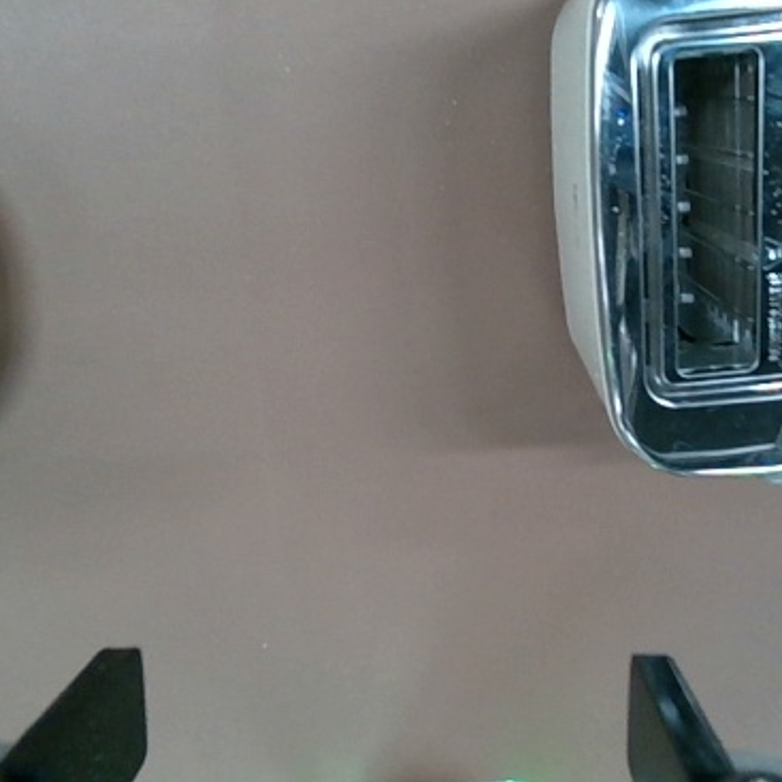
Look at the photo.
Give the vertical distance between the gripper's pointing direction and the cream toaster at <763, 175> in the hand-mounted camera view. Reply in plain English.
0.121 m up.
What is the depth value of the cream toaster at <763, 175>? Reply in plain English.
The cream toaster at <763, 175> sits about 0.350 m away.
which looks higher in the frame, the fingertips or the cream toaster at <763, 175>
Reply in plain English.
The cream toaster at <763, 175> is higher in the frame.
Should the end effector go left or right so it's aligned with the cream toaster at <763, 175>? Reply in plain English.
I'd say right.
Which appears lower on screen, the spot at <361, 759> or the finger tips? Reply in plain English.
The spot at <361, 759> is lower in the picture.
